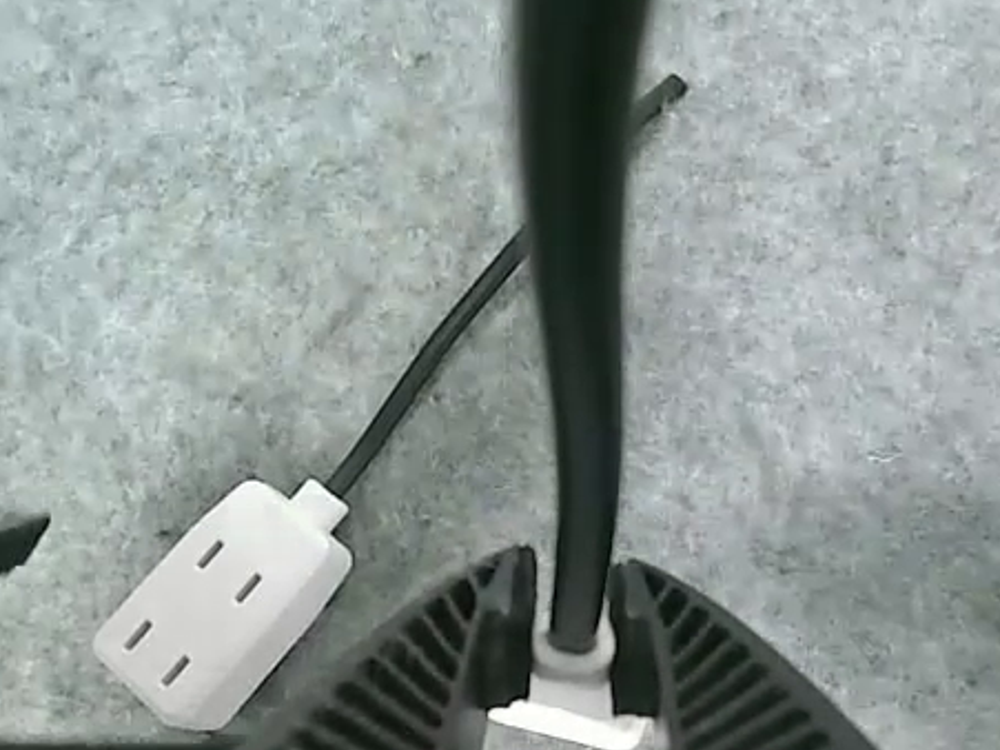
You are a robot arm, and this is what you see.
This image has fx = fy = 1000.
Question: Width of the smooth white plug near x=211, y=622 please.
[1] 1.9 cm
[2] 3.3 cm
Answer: [2]

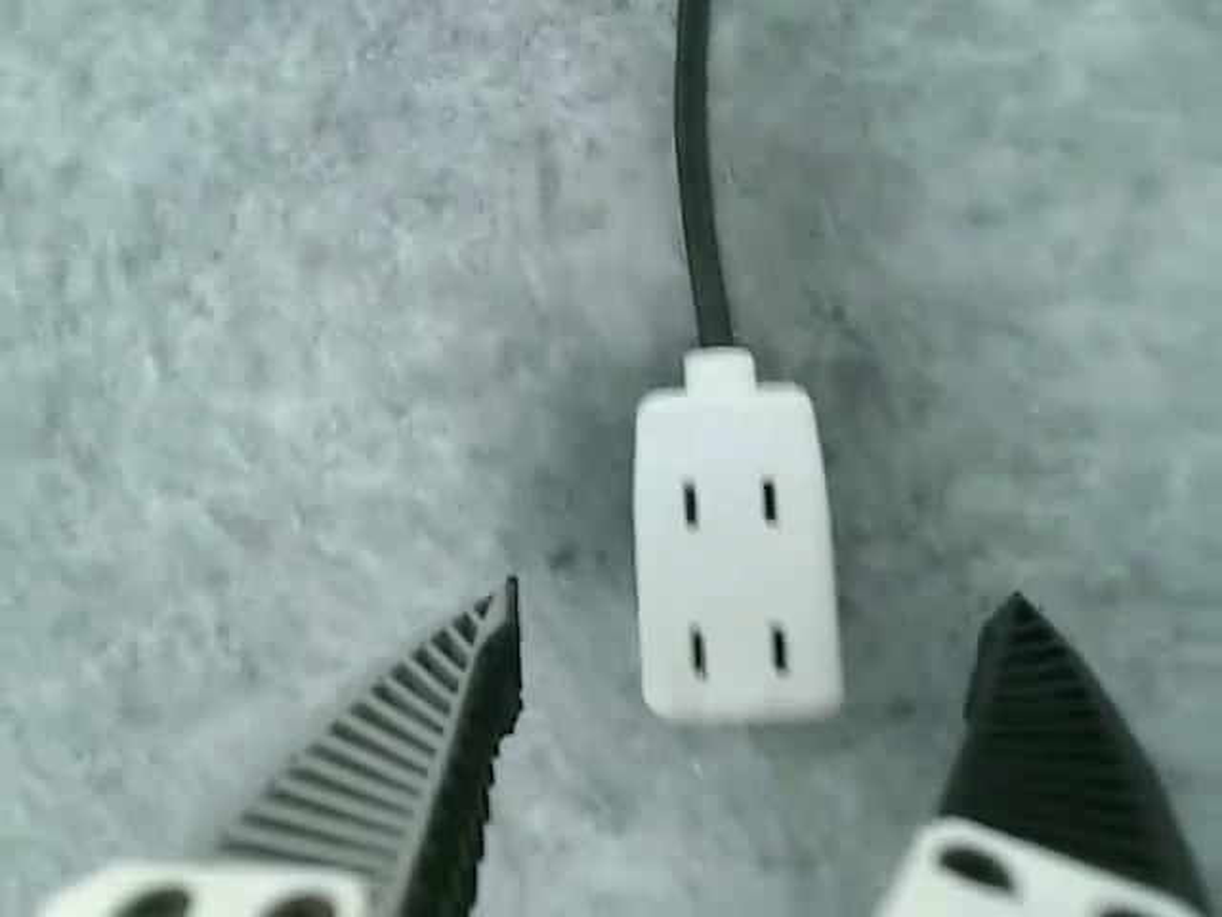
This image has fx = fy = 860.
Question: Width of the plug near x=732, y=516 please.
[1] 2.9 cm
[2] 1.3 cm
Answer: [1]

